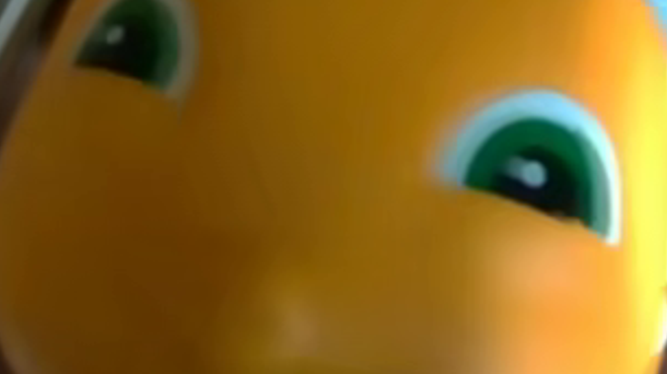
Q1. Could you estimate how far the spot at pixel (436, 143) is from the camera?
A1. about 2.4 in

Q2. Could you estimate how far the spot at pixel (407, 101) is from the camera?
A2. about 2.4 in

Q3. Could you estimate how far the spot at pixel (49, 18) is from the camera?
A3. about 3.6 in

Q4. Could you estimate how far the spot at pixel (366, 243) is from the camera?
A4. about 2.4 in

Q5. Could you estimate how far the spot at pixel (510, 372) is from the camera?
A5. about 2.4 in

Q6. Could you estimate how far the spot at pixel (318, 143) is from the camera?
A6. about 2.4 in

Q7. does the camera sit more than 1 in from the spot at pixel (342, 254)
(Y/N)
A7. Y

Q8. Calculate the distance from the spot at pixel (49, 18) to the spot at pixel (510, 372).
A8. about 2.8 in

